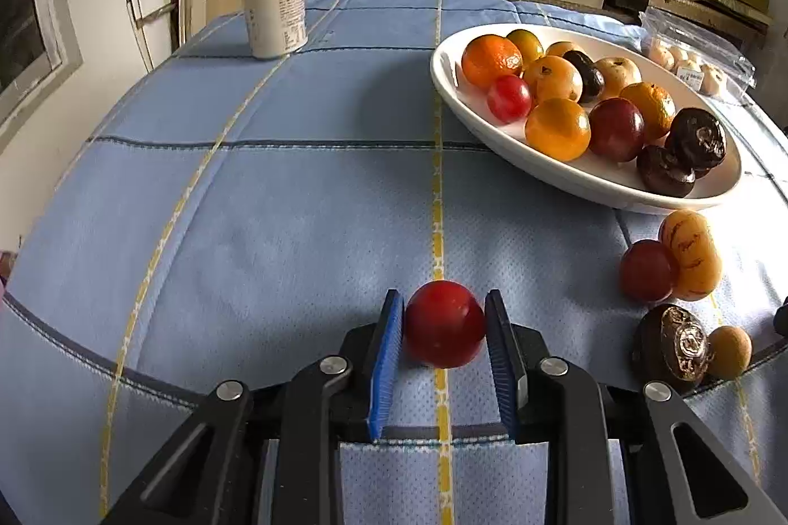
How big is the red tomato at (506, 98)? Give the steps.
True size: about 2.9 cm
Opposite edges: (488, 105), (530, 91)
Size in the image = sqrt((530 - 488)^2 + (105 - 91)^2) = 44 px
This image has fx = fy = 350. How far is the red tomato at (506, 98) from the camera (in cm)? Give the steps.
Depth = focal length * true size / size in the image = 350 * 2.9 / 44 = 23.1 cm
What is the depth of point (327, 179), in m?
0.193
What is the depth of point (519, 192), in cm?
19.7
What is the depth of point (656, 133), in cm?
21.7
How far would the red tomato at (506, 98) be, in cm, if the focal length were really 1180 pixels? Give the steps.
Depth = focal length * true size / size in the image = 1180 * 2.9 / 44 = 77.8 cm
